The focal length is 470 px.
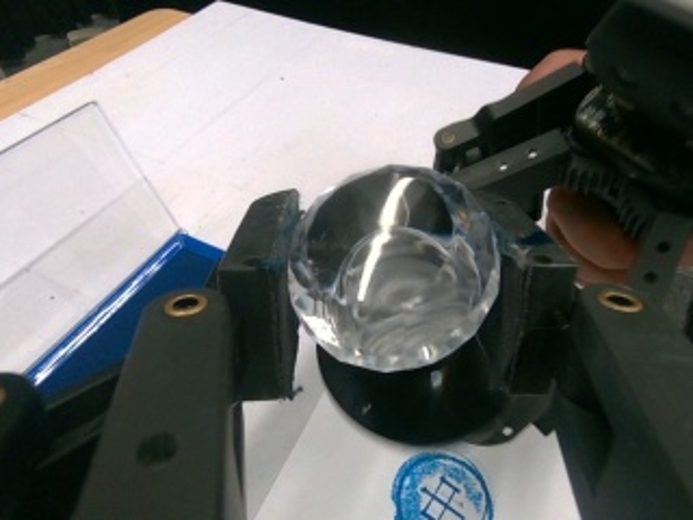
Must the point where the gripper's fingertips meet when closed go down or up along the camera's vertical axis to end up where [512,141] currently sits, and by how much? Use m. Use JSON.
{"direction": "up", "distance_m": 0.037}

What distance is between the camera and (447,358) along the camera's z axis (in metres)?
0.099

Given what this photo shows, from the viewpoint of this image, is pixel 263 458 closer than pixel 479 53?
Yes

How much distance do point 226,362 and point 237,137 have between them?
0.336m

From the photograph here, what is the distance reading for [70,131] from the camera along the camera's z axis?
22.7 centimetres

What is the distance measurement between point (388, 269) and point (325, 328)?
0.053ft

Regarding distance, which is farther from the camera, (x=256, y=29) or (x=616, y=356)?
(x=256, y=29)

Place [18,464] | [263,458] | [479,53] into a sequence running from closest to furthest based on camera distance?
[18,464] → [263,458] → [479,53]

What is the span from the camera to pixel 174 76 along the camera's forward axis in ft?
1.445

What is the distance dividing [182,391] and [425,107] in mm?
397

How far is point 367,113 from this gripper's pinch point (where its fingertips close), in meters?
0.322

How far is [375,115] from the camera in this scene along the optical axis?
15.85 inches

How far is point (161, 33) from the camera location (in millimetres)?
502

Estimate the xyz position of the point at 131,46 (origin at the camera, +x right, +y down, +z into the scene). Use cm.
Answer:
(-22.8, -22.6, 50.0)

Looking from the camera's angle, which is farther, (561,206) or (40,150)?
(40,150)

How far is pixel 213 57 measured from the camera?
0.467 meters

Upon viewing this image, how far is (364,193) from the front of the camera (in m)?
0.092

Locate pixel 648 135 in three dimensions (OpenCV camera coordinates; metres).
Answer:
(0.088, -0.036, 0.134)

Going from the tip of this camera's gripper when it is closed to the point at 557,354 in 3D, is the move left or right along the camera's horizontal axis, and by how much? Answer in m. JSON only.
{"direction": "right", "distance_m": 0.031}

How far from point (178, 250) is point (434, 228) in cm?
21.5

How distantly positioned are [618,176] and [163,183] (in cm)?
29.0

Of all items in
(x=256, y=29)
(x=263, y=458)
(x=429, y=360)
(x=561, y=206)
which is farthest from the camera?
(x=256, y=29)

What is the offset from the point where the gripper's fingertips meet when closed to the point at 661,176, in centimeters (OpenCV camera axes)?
(8.2, -1.9, 2.2)

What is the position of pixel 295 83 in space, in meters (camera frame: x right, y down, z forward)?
(-0.047, -0.164, 0.437)

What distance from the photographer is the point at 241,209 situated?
1.048 ft

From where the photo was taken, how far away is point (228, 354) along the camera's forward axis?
0.069m

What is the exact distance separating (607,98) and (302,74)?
13.99 inches
